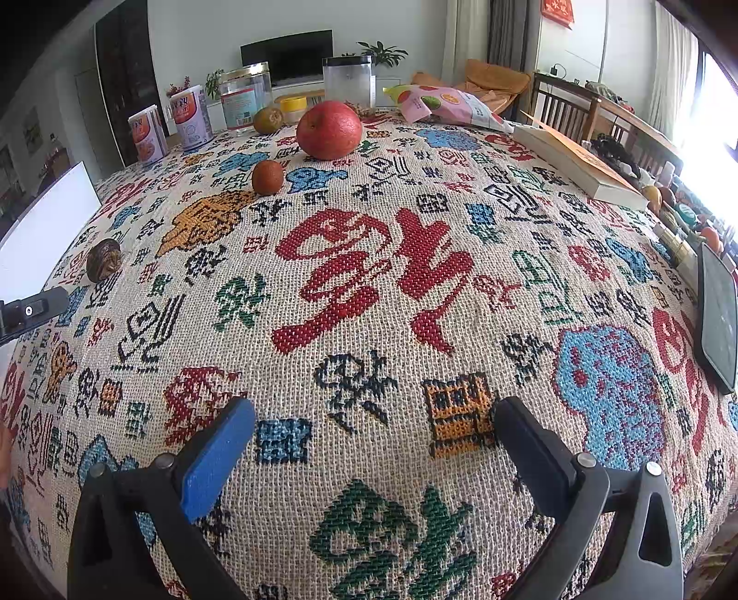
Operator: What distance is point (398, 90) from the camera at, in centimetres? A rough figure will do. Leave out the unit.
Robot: 37
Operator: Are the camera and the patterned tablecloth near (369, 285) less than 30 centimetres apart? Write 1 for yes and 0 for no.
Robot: 1
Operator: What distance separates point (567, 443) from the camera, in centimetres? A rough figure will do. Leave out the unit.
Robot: 10
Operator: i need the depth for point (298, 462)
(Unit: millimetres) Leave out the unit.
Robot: 98
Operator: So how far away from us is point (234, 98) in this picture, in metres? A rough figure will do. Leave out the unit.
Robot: 0.31
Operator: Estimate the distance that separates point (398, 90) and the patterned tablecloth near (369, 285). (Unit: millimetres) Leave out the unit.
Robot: 426
